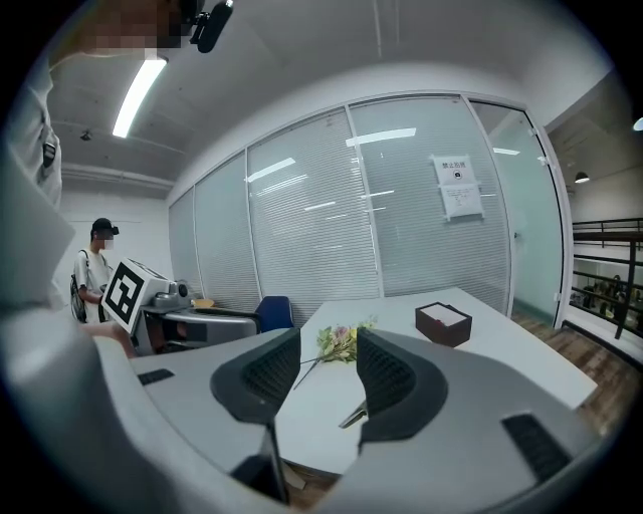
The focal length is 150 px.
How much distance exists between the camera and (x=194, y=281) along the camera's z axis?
71.44 inches

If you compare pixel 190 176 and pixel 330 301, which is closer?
pixel 330 301

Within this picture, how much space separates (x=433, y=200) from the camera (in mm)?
907

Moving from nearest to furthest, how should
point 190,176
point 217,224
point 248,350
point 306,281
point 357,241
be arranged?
point 248,350 < point 357,241 < point 306,281 < point 217,224 < point 190,176

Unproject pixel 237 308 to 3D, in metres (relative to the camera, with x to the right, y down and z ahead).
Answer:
(-0.969, 0.596, 1.530)

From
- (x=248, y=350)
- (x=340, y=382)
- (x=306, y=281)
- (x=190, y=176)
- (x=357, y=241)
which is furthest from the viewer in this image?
(x=190, y=176)

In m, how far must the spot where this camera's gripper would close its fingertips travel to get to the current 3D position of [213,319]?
0.108

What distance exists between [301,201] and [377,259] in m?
0.749

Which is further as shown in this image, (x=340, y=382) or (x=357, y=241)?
(x=357, y=241)

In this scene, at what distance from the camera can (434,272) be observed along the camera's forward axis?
3.088ft

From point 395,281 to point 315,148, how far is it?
125.2 centimetres

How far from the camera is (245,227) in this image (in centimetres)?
140.7

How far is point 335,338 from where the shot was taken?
0.556 metres

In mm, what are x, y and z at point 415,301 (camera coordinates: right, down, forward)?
(571, 288, 851)

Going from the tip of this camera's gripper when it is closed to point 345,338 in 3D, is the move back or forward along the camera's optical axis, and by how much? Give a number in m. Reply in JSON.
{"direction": "forward", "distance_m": 0.408}

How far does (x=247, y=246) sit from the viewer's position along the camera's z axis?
1.411 m

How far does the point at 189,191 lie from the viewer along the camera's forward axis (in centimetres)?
177.5

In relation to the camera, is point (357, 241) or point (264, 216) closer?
point (357, 241)

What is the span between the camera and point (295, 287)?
1.270 m

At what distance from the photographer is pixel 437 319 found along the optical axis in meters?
0.454

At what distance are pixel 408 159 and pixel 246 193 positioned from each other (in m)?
1.466

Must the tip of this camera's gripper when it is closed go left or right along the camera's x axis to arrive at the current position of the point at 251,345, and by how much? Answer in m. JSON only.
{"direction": "left", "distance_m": 0.033}

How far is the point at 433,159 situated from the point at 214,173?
233.5 cm

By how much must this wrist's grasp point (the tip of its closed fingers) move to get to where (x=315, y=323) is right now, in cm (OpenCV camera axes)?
(-3.9, 33.2, 71.3)

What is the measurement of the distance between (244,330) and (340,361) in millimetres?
470

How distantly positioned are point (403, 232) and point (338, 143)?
88.3 centimetres

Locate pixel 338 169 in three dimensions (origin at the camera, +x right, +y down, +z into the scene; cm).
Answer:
(11.0, -67.8, 109.7)
